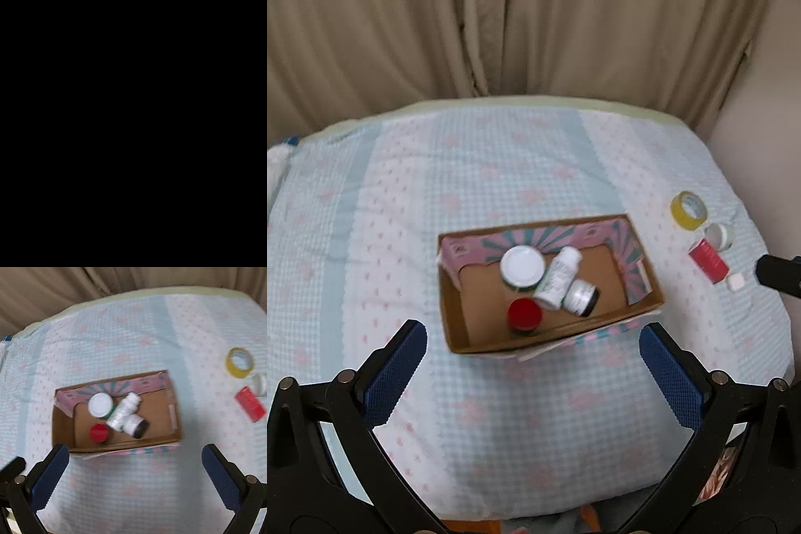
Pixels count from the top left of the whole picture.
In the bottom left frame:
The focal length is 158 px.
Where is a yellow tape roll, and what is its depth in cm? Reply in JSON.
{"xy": [239, 363], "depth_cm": 42.7}
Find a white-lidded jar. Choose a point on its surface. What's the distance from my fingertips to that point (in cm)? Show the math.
Where the fingertips would meet: at (134, 441), depth ≈ 12.9 cm
White-lidded jar: at (100, 405), depth ≈ 41.8 cm
Ahead = object depth − fingertip depth = 41.8 − 12.9 = 28.9 cm
Right of the fingertips ≈ -9.1 cm
Down from the fingertips ≈ -1.6 cm
Straight-line distance = √(ahead² + right² + down²) = √(28.9² + (-9.1)² + (-1.6)²) = 30.3 cm
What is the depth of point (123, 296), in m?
0.67
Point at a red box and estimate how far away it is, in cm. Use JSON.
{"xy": [250, 403], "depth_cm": 34.0}
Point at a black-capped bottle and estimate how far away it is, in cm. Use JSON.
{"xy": [136, 425], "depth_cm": 37.9}
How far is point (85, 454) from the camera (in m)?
0.34
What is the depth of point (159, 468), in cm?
36.8
